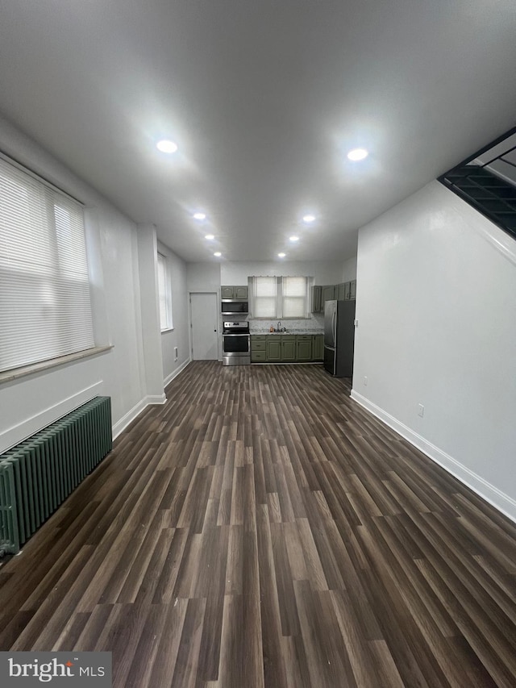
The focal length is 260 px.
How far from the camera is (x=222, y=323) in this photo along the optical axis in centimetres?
747

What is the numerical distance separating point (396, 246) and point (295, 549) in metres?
3.41

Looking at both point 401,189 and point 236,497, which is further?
point 401,189

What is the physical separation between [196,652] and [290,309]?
6975 mm

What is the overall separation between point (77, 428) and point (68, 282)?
56.7 inches

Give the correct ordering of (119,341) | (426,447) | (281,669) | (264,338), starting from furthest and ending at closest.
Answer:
(264,338) > (119,341) > (426,447) > (281,669)

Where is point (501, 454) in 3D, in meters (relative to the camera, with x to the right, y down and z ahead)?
(1.94, 0.88, 2.04)

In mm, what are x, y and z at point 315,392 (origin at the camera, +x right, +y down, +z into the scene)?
(1089, 913, 4828)

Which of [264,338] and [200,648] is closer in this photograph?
[200,648]

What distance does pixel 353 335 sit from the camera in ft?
18.6

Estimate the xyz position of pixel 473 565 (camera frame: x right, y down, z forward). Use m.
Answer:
(1.32, 1.35, 1.56)

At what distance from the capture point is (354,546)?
168 centimetres

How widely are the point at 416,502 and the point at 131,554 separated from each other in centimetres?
214

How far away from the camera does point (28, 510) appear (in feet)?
5.63

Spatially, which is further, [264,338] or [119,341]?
[264,338]

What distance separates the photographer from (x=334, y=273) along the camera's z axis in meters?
7.31

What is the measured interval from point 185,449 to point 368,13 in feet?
11.3

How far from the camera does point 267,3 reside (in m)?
1.12

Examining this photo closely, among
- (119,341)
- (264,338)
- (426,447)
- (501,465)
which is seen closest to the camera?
(501,465)

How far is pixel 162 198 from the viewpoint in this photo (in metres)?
3.05

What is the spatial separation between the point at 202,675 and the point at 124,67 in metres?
2.97

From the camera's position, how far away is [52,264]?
2375mm

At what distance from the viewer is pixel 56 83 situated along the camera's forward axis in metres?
1.49
